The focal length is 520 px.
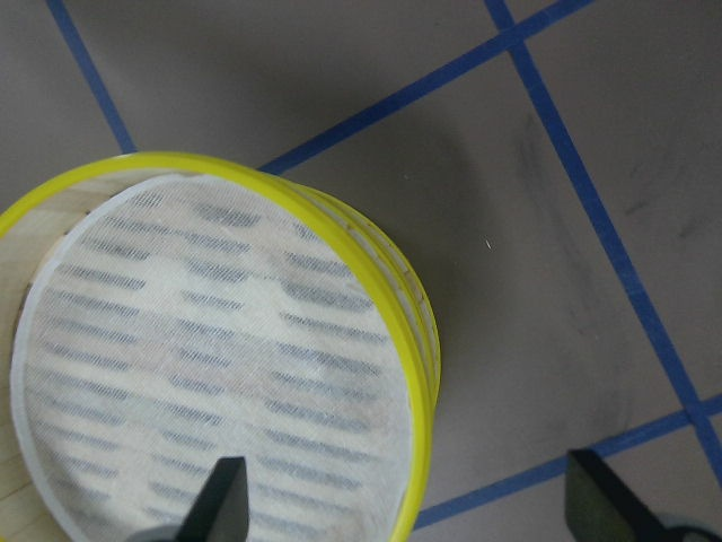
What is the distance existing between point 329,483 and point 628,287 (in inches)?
7.67

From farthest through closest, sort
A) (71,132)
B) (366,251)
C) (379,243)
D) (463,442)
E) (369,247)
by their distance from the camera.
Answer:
(71,132), (463,442), (379,243), (369,247), (366,251)

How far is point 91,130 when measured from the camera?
343 millimetres

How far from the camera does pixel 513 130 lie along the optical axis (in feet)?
0.982

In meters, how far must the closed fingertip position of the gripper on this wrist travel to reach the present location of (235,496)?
0.052

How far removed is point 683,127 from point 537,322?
13.3cm

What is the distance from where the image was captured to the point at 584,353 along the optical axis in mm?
301

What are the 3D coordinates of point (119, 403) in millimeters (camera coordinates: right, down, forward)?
(-123, 67, 257)

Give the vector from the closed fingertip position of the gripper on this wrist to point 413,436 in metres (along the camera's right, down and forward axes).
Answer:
(0.006, 0.003, 0.037)

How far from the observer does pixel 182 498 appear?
0.255 meters

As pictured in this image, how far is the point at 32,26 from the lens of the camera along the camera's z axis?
344 millimetres

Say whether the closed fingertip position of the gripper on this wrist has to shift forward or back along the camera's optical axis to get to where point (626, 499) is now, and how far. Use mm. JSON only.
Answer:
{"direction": "back", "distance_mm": 44}

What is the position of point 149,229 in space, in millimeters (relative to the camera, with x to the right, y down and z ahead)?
(-103, -18, 245)

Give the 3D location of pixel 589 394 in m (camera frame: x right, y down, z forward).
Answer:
(0.128, 0.074, 0.302)

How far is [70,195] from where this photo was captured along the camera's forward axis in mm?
229

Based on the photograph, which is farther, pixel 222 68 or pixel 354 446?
pixel 222 68

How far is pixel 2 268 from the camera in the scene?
0.780ft

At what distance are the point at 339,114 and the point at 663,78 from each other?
183mm

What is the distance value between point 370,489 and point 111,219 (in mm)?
174

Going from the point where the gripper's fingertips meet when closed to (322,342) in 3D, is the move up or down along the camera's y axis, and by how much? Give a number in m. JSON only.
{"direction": "up", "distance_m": 0.026}

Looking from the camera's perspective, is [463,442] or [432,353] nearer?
[432,353]

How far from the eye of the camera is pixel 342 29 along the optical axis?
0.311 metres

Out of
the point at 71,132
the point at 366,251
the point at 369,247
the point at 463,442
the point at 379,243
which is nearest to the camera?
the point at 366,251

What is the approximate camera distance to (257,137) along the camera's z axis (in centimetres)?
32.5

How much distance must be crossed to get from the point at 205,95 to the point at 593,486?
0.303 metres

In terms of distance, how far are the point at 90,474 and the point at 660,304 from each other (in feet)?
1.038

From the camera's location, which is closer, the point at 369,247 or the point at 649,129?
the point at 369,247
